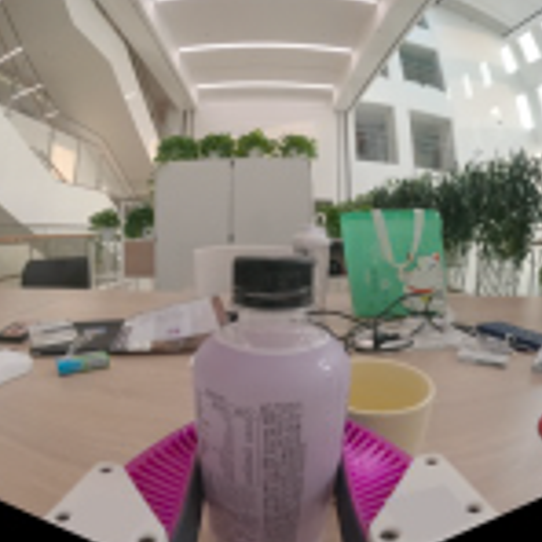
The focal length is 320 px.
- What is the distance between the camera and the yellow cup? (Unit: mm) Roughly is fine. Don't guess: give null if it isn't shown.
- Seen from the camera, the yellow cup lies at a depth of 238 mm.
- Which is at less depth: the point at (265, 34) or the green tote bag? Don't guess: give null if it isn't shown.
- Of the point at (265, 34) and the green tote bag, nearest the camera position is the green tote bag.
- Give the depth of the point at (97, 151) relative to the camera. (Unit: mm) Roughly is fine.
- The point at (97, 151) appears at a camera distance of 5320 mm.
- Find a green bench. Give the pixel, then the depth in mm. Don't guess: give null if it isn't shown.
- null
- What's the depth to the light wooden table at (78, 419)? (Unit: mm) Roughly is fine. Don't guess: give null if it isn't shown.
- The light wooden table at (78, 419) lies at roughly 262 mm from the camera.
